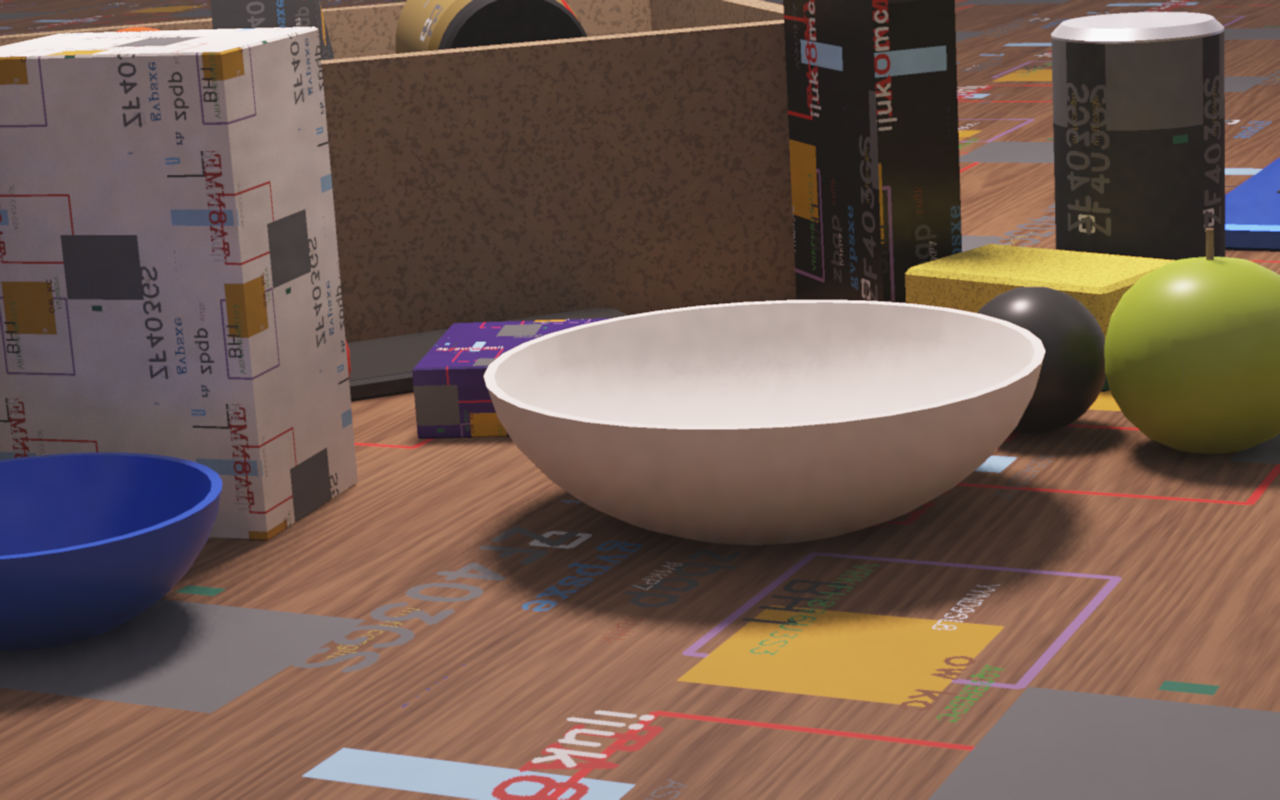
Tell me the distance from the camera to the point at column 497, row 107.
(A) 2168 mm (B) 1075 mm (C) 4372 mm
B
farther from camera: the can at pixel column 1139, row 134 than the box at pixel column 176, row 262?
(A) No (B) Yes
B
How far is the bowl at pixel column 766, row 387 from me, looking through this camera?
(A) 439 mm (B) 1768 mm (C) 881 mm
C
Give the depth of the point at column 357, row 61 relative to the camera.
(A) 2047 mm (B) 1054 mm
B
